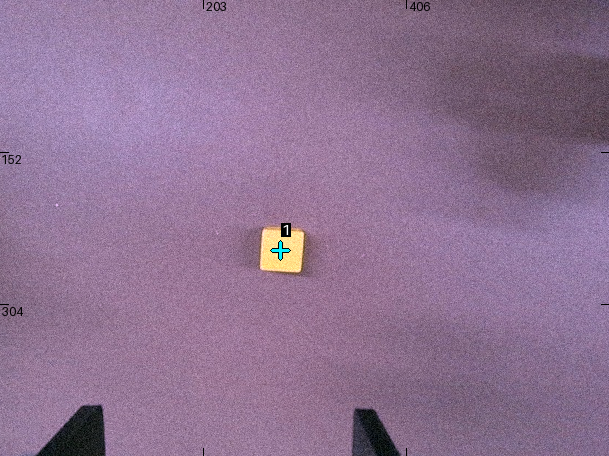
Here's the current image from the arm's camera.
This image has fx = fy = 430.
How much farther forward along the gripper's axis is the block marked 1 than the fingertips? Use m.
Approx. 0.367 metres.
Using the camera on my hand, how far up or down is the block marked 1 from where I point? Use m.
Go 0.035 metres up.
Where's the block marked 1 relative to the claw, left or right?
Looks like right.
